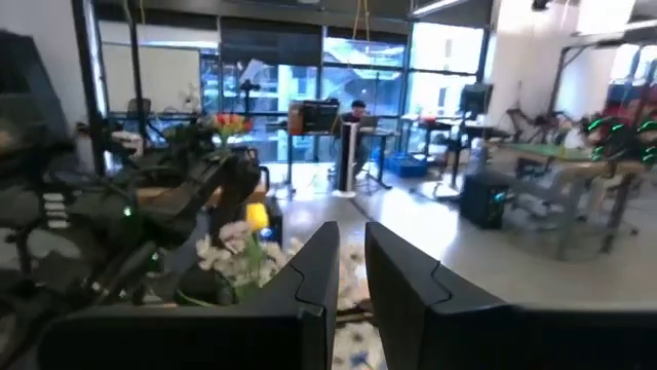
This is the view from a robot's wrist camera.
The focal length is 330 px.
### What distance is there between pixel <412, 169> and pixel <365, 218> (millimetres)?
1798 mm

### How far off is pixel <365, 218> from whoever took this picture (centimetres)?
346.6 cm

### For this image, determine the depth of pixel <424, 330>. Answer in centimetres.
6.2 cm

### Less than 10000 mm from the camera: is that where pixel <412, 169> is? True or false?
true

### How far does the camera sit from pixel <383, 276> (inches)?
3.3 in

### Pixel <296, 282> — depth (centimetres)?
6.6 cm

